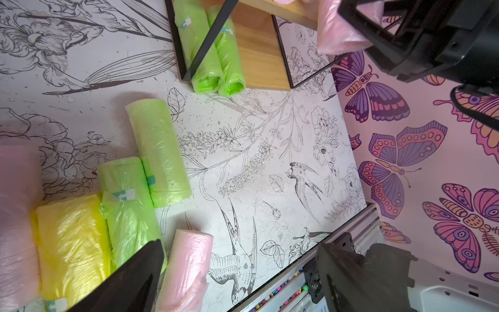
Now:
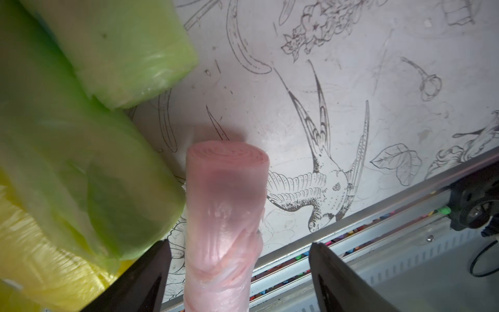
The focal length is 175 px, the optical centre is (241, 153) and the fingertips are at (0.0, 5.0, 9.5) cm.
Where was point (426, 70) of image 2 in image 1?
[273, 206]
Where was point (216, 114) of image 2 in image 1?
[189, 216]
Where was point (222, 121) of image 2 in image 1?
[191, 220]
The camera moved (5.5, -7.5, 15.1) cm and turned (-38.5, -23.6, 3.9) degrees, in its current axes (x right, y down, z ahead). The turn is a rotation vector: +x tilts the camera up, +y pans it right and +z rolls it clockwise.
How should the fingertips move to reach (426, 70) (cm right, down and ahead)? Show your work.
In image 1: (273, 206)
Lens distortion: small
Corrected for the turn = (273, 206) rotated by (38.5, 23.6, -3.9) degrees = (365, 74)
Shift in x = 365 - 426 = -61 px
Pixels from centre = 365 - 241 = 124 px
Depth = (focal length * move right - pixels from centre * move ahead) / shift = (175 * 5.5 - 124 * 15.1) / (-61) = (962.5 - 1872.4) / (-61) = -909.9 / (-61) = 14.9 cm
Right of the camera ~ 15.8 cm
Down from the camera ~ -6.6 cm
Offset = (right, down, depth) - fingertips = (15.8, -6.6, 14.9) - (0.0, 5.0, 9.5) = (15.8, -11.6, 5.4) cm
Between the fingers? no
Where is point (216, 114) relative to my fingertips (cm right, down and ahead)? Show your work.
In image 1: (189, 216)
Lens distortion: small
Corrected for the turn = (189, 216) rotated by (38.5, 23.6, -3.9) degrees = (266, 93)
Shift in x = 266 - 216 = 50 px
Pixels from centre = 266 - 241 = 25 px
Depth = (focal length * move right - pixels from centre * move ahead) / shift = (175 * 5.5 - 25 * 15.1) / 50 = (962.5 - 377.5) / 50 = 585 / 50 = 11.7 cm
Right of the camera ~ -1.7 cm
Down from the camera ~ -2.4 cm
Offset = (right, down, depth) - fingertips = (-1.7, -2.4, 11.7) - (0.0, 5.0, 9.5) = (-1.7, -7.4, 2.2) cm
Between the fingers? no
